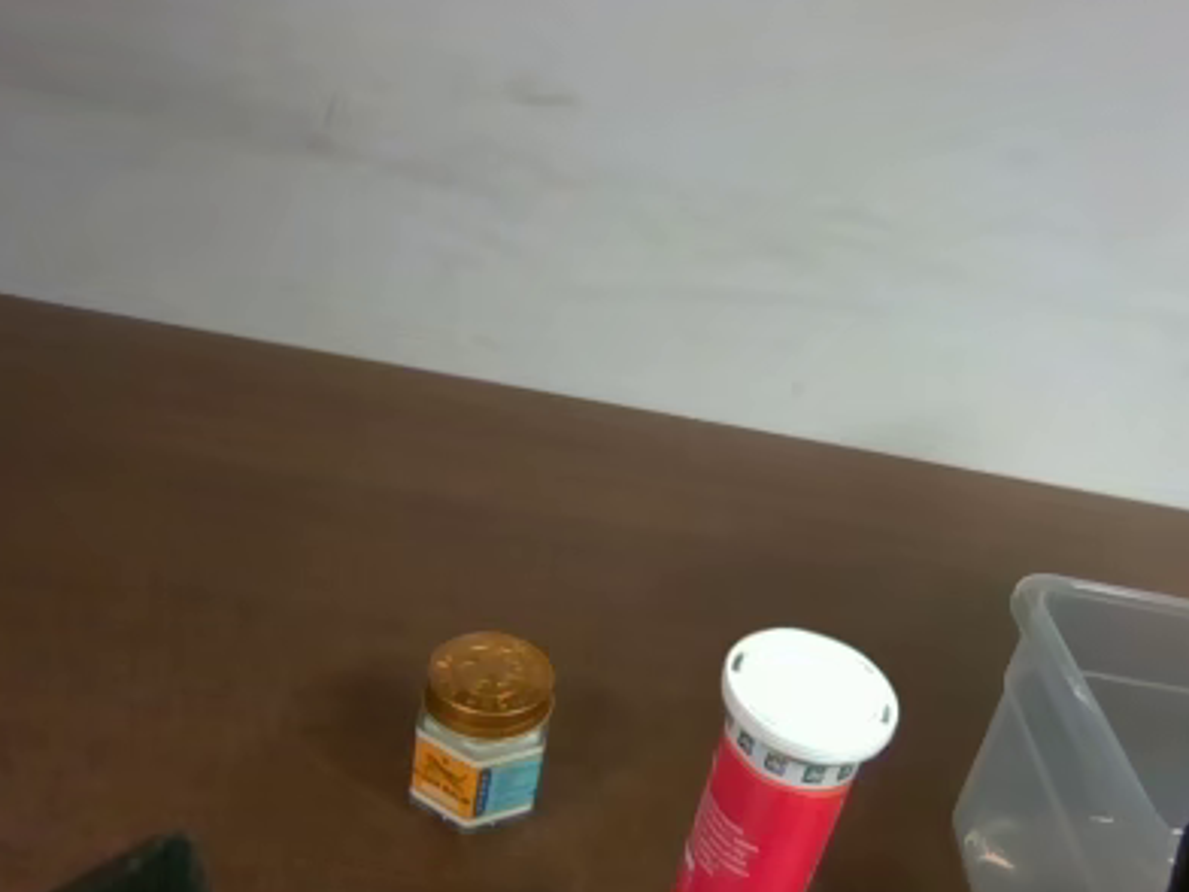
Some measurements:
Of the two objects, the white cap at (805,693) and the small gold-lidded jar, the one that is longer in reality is the small gold-lidded jar.
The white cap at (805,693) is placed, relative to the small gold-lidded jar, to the right in this shot.
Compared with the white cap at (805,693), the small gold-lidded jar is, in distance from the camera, farther.
